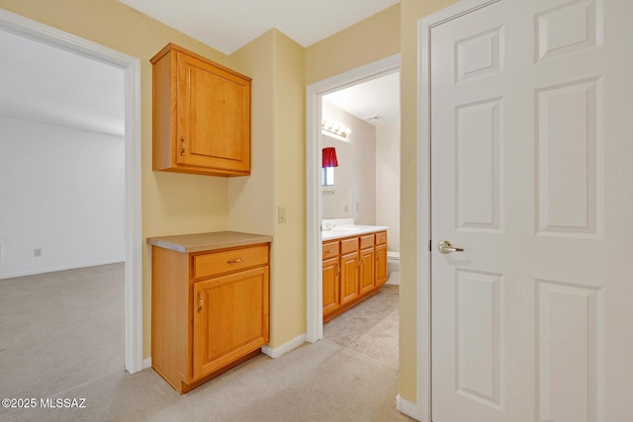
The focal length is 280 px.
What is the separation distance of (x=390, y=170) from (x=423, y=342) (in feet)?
11.9

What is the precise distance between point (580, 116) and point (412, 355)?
1.33 metres

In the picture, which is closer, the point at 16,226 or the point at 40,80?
the point at 40,80

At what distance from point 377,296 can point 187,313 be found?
2.56 m

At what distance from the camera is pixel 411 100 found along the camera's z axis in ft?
4.98

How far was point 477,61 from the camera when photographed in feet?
4.33

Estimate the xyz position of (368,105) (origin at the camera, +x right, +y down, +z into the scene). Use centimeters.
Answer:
(72, -146, 387)

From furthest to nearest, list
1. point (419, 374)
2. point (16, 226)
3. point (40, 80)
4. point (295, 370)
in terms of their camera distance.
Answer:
1. point (16, 226)
2. point (40, 80)
3. point (295, 370)
4. point (419, 374)

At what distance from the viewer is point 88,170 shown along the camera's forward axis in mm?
5188

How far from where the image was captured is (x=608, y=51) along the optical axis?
1.05 metres

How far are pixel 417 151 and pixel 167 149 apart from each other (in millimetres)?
1565

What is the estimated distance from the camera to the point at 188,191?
2.24 metres

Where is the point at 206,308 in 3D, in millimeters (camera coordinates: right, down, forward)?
(-682, 606, 1739)

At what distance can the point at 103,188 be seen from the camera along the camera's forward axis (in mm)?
5410

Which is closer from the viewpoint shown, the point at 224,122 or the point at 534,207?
the point at 534,207

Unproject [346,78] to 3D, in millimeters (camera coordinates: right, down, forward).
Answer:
(230, -1011, 2145)

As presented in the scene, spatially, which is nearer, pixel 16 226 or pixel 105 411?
pixel 105 411

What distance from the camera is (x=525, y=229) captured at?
3.97 ft

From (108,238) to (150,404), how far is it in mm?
5037

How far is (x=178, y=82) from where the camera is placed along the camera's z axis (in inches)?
72.1

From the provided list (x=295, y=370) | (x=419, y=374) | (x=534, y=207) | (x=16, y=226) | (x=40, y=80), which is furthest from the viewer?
(x=16, y=226)

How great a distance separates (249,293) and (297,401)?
2.42 feet

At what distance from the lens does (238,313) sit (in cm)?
193
